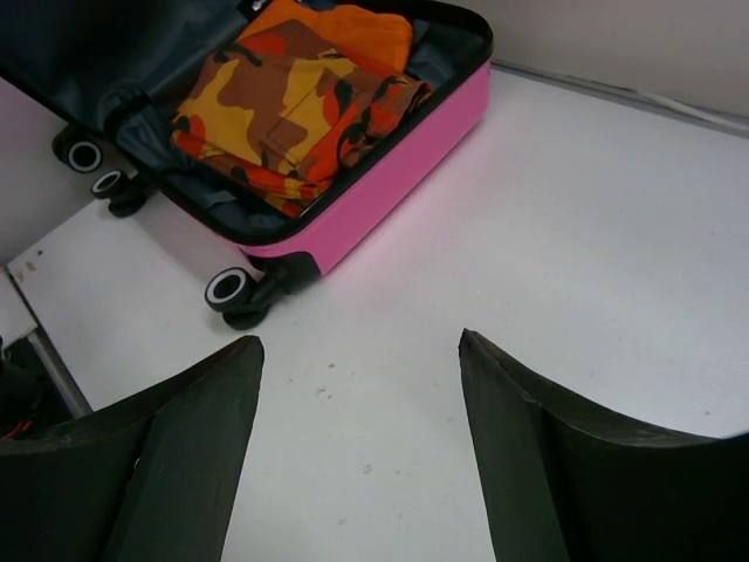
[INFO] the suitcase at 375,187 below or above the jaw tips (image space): above
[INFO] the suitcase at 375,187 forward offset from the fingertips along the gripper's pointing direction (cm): 30.9
